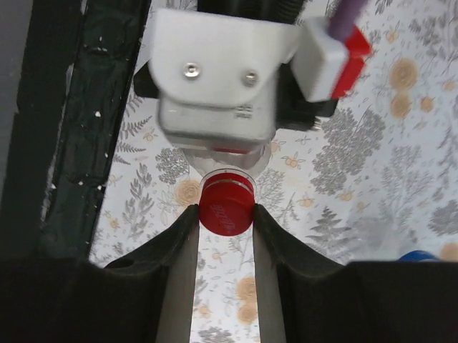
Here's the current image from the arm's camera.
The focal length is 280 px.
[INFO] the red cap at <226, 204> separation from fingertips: 1.6 cm
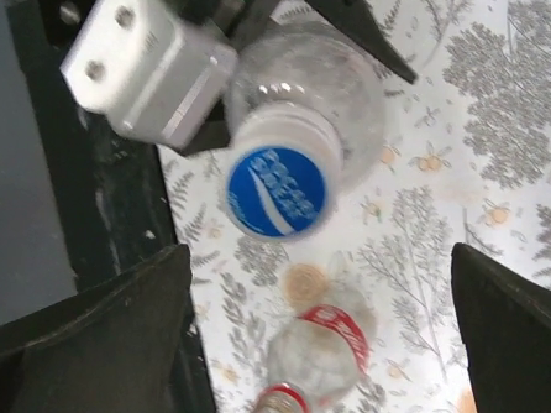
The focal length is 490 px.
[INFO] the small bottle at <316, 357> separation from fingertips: 15.4 cm
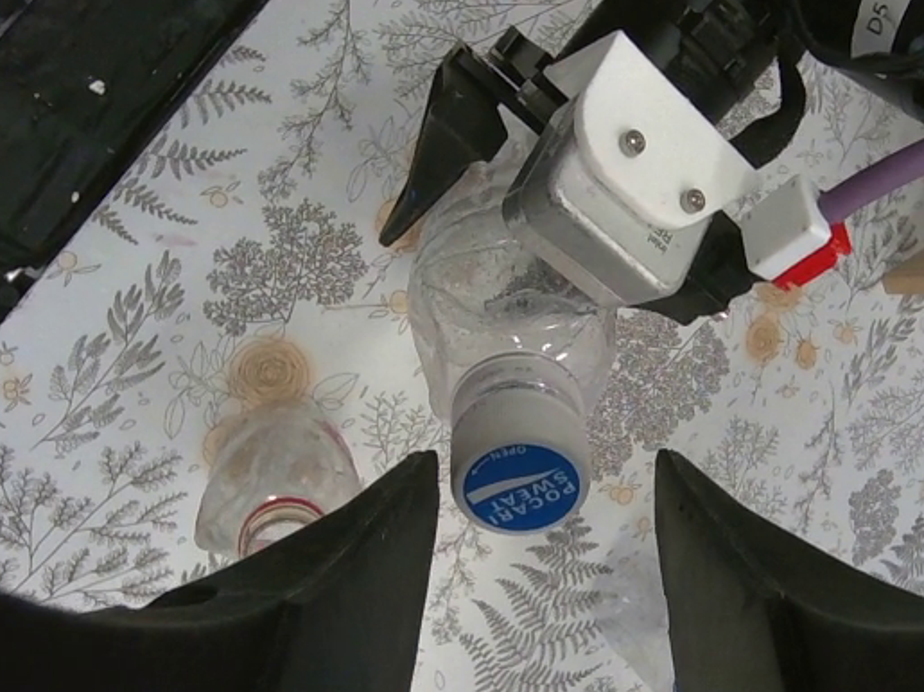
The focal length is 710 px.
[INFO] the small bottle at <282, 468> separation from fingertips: 14.1 cm
